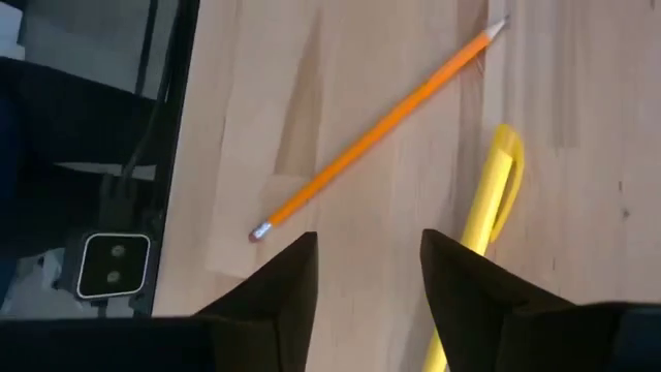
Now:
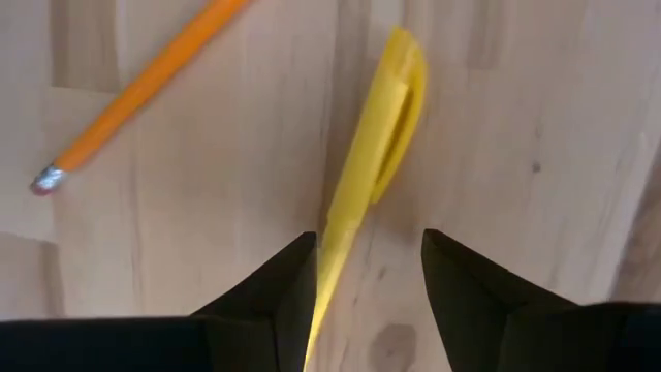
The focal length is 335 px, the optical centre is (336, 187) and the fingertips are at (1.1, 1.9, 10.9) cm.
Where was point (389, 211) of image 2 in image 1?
[512, 258]
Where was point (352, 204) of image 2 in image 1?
[474, 243]
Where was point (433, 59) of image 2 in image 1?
[528, 144]
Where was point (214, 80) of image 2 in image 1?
[374, 169]
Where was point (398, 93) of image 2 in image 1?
[505, 162]
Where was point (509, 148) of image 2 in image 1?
[599, 200]
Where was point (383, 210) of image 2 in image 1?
[503, 255]
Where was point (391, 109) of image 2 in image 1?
[502, 172]
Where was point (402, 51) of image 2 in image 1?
[506, 136]
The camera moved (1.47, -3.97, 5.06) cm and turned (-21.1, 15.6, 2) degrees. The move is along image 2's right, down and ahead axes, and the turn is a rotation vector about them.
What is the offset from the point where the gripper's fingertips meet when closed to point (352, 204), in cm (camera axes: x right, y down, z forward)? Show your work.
Same point in image 1: (474, 243)
Lens distortion: small
With the camera's turn undone = (474, 243) rotated by (21.1, -15.6, -2) degrees = (375, 115)
Shift in y = 115 - 204 = -89 px
Pixels from centre = 115 - 187 = -72 px
Depth = (focal length * move down - pixels from centre * move ahead) / shift = (335 * (-3.97) - (-72) * 5.06) / (-89) = (-1329.95 - (-364.32)) / (-89) = -965.63 / (-89) = 10.8 cm
Right of the camera = (x - centre x) * depth / focal length = (352 - 336) * 10.8 / 335 = 0.5 cm
Down from the camera = (y - centre y) * depth / focal length = (204 - 187) * 10.8 / 335 = 0.5 cm
Offset = (right, down, depth) - fingertips = (0.5, 0.5, 10.8) - (1.1, 1.9, 10.9) = (-0.6, -1.4, -0.1) cm
Between the fingers? maybe
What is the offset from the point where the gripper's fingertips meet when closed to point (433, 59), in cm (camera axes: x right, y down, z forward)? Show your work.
Same point in image 1: (528, 144)
Lens distortion: small
With the camera's turn undone = (528, 144) rotated by (21.1, -15.6, -2) degrees = (432, 13)
Shift in y = 13 - 59 = -46 px
Pixels from centre = 13 - 187 = -174 px
Depth = (focal length * move down - pixels from centre * move ahead) / shift = (335 * (-3.97) - (-174) * 5.06) / (-46) = (-1329.95 - (-880.44)) / (-46) = -449.51 / (-46) = 9.8 cm
Right of the camera = (x - centre x) * depth / focal length = (433 - 336) * 9.8 / 335 = 2.8 cm
Down from the camera = (y - centre y) * depth / focal length = (59 - 187) * 9.8 / 335 = -3.7 cm
Offset = (right, down, depth) - fingertips = (2.8, -3.7, 9.8) - (1.1, 1.9, 10.9) = (1.7, -5.6, -1.1) cm
Between the fingers? no
